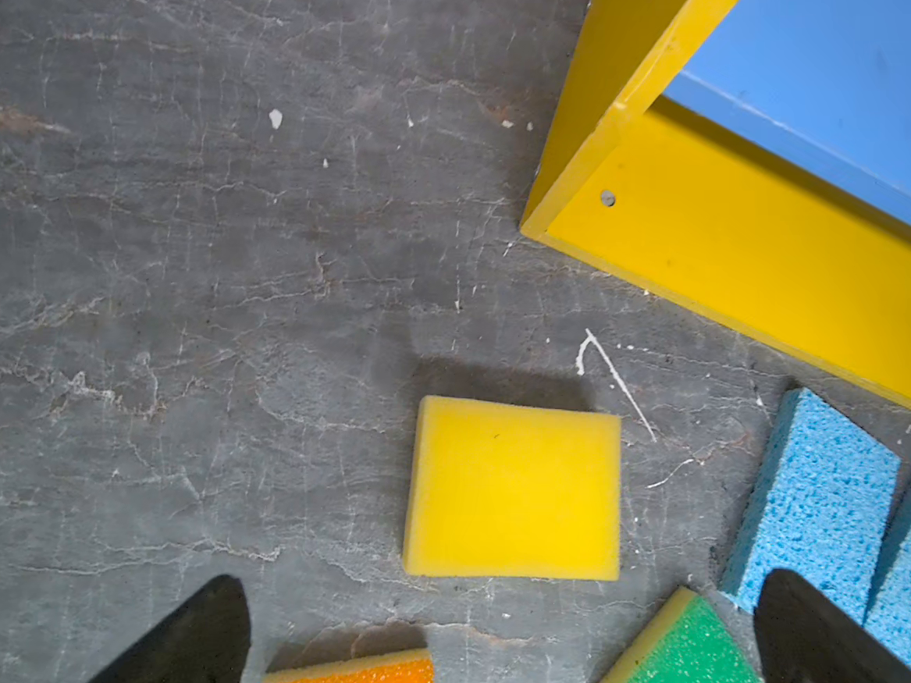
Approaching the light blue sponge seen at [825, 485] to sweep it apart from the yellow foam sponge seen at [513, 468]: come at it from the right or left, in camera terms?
Left
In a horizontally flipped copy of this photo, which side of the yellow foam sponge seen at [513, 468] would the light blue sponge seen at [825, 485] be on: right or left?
Left
